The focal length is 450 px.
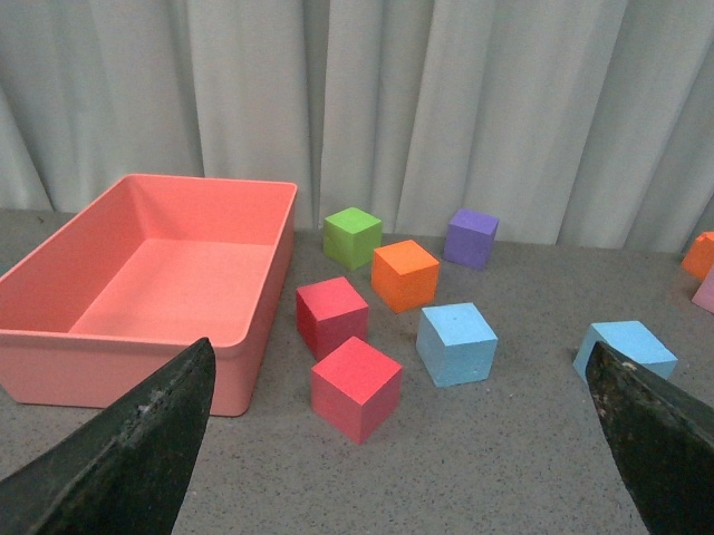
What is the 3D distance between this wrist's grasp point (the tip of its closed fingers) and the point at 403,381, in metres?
0.38

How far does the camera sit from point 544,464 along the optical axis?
0.39 metres

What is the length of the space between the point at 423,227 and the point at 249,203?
0.28 meters

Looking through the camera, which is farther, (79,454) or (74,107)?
(74,107)

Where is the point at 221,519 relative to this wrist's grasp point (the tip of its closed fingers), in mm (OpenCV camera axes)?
(-113, 170, 237)

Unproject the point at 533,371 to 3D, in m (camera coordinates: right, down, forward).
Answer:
(0.196, 0.107, 0.488)

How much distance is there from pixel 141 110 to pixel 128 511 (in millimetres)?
690

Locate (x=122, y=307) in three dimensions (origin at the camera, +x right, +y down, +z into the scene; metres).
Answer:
(-0.287, 0.040, 0.544)

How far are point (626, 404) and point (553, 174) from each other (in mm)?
644

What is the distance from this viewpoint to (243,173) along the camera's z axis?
0.69 metres

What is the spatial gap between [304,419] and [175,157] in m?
0.48

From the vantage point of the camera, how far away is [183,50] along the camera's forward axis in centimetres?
62.1

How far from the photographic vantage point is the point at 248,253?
662 mm

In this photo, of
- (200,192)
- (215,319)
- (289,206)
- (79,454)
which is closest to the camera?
(79,454)

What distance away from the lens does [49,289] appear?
0.47 m

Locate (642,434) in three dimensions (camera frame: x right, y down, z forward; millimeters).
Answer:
(53, 30, 82)

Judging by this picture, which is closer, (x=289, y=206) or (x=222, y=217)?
(x=289, y=206)

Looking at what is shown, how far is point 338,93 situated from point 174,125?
25.7 cm

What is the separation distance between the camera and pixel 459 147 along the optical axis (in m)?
0.64

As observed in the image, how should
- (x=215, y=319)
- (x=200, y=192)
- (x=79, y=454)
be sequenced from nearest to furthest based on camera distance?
(x=79, y=454) < (x=215, y=319) < (x=200, y=192)

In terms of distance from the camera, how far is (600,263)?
0.69m

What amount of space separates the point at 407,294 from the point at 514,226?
27.0 cm

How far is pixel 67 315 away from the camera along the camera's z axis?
0.49 meters

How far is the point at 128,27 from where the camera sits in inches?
22.91

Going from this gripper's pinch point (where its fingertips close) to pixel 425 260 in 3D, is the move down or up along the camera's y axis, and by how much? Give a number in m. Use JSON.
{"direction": "up", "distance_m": 0.036}

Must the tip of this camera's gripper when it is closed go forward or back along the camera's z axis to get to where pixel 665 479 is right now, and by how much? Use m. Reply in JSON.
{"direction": "back", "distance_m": 0.024}

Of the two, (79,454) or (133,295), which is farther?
(133,295)
